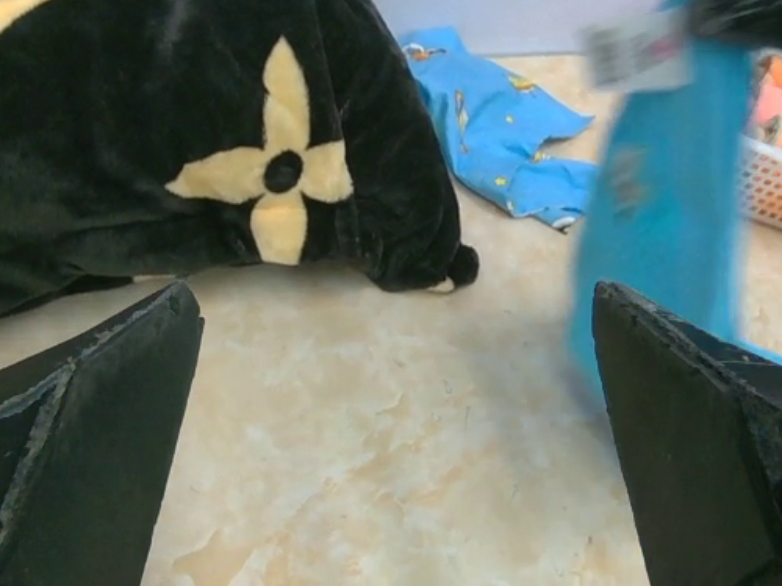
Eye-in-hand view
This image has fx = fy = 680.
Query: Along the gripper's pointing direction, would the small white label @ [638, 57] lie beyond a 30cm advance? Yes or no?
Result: no
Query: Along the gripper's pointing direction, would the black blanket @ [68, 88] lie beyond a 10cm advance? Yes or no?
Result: yes
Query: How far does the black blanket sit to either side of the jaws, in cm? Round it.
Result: left by 18cm
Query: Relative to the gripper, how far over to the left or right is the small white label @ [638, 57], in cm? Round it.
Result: right by 9cm
